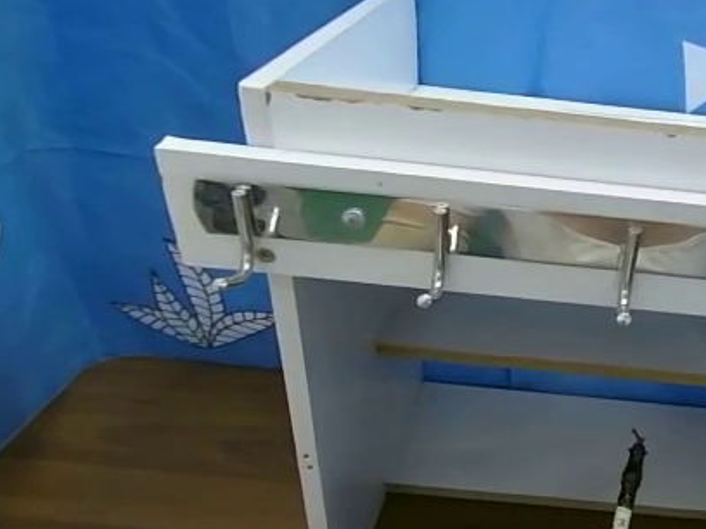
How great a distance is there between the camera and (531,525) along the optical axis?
0.549 meters

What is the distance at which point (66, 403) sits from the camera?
0.800 metres

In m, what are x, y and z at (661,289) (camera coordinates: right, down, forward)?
(0.129, 0.011, 0.323)

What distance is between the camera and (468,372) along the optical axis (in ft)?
2.419

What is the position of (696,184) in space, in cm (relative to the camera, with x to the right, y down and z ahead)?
(13.5, -3.8, 30.2)

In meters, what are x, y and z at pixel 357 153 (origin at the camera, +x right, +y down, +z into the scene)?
(0.003, -0.049, 0.339)

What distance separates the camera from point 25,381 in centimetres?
72.6

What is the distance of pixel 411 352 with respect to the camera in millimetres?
566

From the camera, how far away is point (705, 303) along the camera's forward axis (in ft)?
1.044

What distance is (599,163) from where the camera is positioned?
0.310m

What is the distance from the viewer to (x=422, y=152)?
331 millimetres

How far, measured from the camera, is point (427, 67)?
0.584 metres
